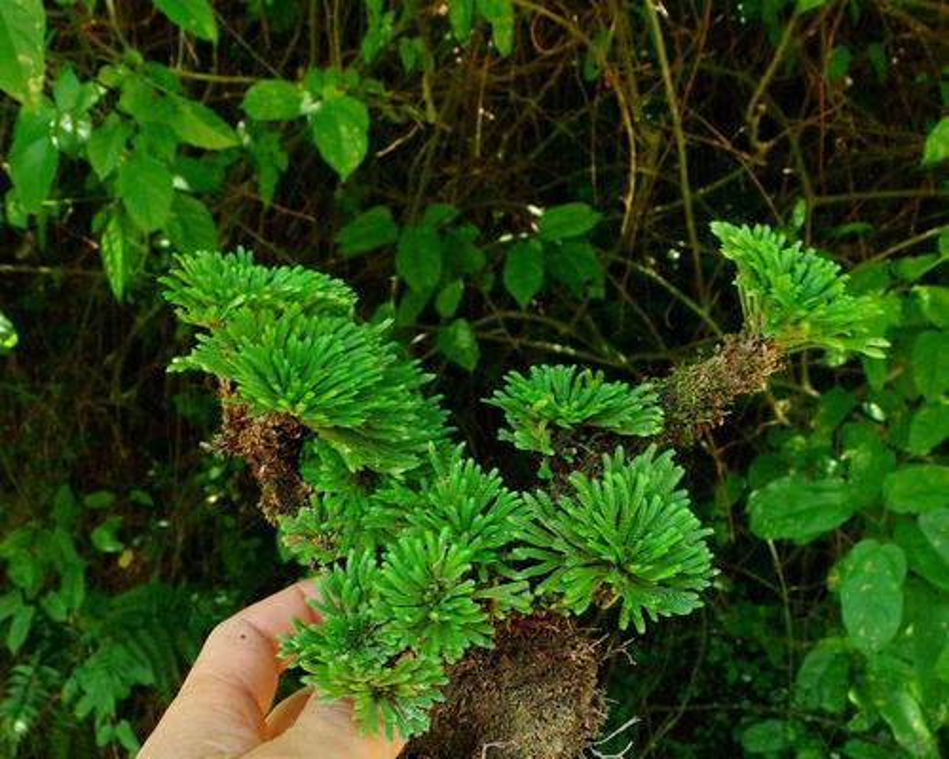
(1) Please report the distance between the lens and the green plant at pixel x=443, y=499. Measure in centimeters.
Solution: approx. 49.1 centimeters
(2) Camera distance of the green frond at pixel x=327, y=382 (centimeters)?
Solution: approx. 48.3 centimeters
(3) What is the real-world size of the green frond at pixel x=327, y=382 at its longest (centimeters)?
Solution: approx. 7.8 centimeters
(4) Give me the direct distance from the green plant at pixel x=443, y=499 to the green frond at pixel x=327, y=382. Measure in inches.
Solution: approx. 1.9 inches
